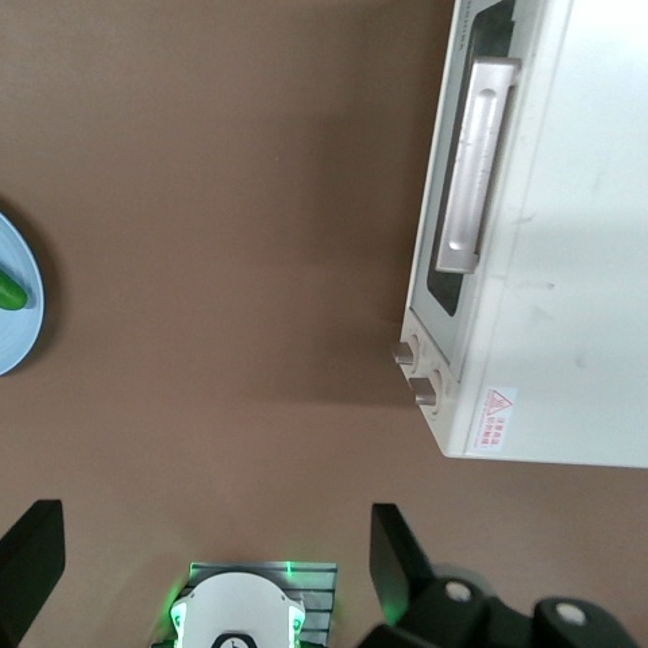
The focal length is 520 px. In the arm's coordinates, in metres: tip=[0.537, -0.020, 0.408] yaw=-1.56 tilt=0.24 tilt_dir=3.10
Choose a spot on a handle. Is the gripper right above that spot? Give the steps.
Handle: at (473, 162)
Where the gripper would land: (255, 234)
Offset right in the image ≈ 0.143 m
Offset up in the image ≈ 0.080 m
Image right, in the arm's axes = (cos(yaw), sin(yaw)) = (cos(-1.56), sin(-1.56)) = (0.011, -1.000)
Image up, in the arm's axes = (-sin(yaw), cos(yaw)) = (1.000, 0.011)
Move = offset right · image right + offset up · image up = 0.143 · (0.011, -1.000) + 0.080 · (1.000, 0.011) = (0.082, -0.142) m
Target = tip + move = (0.537, -0.020) + (0.082, -0.142) = (0.619, -0.162) m
Distance to move = √(0.082² + (-0.142)²) = 0.164 m
Lined up (within 0.02 m)? 0.164 ≥ 0.02, so no
